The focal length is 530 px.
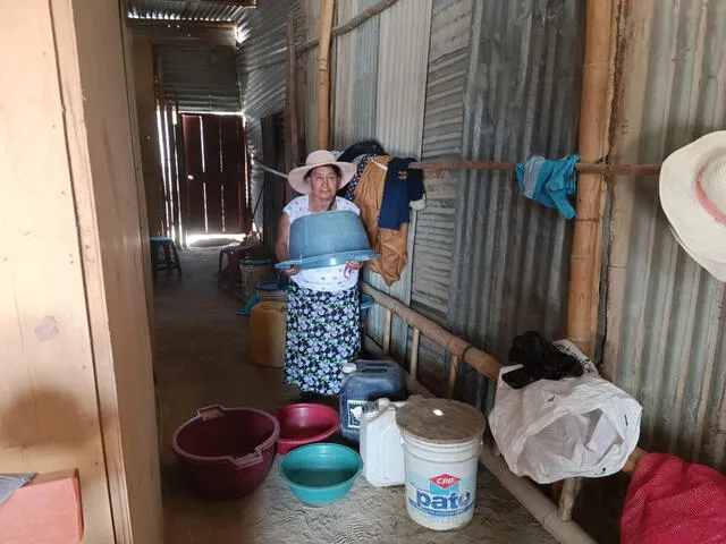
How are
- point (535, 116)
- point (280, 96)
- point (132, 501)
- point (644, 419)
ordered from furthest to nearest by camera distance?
point (280, 96), point (535, 116), point (644, 419), point (132, 501)

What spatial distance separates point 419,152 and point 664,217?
6.40 feet

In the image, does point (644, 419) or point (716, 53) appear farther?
point (644, 419)

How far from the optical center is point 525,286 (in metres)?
2.52

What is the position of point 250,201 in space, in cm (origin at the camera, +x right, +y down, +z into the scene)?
(-246, -154, 1145)

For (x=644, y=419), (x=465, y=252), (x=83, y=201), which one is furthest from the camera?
(x=465, y=252)

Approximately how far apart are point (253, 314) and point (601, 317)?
303 cm

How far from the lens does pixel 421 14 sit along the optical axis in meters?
3.43

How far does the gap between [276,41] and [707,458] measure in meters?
7.13

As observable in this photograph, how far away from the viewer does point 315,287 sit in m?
3.35

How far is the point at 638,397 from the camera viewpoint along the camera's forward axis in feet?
6.44

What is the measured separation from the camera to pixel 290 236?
10.5 ft

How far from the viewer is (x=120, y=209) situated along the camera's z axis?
1234 mm

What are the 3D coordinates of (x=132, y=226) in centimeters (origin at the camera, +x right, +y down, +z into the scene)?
(-67, -13, 153)

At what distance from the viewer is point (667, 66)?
174 centimetres

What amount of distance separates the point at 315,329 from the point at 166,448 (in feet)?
3.75

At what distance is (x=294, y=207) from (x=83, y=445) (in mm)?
2600

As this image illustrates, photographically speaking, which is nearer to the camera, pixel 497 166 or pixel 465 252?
pixel 497 166

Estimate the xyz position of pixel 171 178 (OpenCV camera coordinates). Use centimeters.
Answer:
(-417, -204, 1147)

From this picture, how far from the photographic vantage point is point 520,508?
8.45 ft

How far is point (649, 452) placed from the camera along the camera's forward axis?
188 centimetres

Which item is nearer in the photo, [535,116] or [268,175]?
[535,116]

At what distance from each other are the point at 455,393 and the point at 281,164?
5410mm
